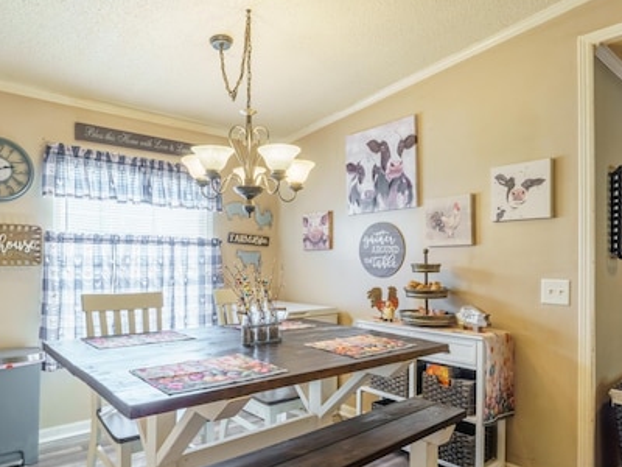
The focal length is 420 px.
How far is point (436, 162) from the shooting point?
3.05m

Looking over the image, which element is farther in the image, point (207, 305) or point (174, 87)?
point (207, 305)

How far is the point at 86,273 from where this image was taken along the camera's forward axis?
303 centimetres

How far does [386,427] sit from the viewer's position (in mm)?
1873

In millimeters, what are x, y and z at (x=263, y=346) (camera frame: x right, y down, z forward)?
(-236, 552, 2010)

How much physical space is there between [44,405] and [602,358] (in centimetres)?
355

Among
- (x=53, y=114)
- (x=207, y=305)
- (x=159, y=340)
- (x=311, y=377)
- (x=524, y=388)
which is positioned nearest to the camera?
(x=311, y=377)

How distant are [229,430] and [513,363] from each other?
6.44ft

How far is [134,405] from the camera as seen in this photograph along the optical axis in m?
1.15

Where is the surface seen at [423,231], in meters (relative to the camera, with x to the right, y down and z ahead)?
(0.78, 0.00, 3.08)

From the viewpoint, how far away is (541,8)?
2.53 metres

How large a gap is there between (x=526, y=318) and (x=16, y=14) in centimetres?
324

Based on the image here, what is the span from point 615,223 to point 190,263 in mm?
2945

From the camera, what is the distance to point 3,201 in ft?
9.05

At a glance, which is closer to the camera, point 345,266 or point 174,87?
point 174,87

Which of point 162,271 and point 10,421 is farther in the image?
point 162,271

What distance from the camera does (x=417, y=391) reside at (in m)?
2.73

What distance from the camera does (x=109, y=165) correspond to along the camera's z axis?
126 inches

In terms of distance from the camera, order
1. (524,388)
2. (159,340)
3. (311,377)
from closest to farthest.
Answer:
(311,377), (159,340), (524,388)

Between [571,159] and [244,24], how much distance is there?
190 centimetres

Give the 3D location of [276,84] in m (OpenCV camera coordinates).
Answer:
(-0.27, -1.07, 3.19)

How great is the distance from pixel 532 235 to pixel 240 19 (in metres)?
2.02

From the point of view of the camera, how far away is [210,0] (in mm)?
2173
